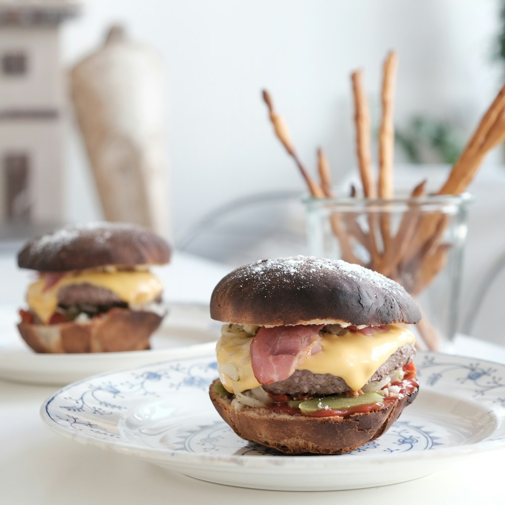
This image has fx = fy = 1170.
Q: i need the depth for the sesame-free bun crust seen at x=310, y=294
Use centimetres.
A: 56.7 centimetres.
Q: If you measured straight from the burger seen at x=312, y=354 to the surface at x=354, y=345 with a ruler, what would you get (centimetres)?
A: 2.3 centimetres.
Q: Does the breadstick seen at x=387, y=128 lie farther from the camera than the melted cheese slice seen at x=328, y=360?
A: Yes.
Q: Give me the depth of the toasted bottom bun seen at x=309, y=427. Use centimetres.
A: 56.9 centimetres.
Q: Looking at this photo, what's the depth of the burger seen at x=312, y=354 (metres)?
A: 0.579 metres.
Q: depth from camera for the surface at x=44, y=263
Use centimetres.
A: 79.4 centimetres.
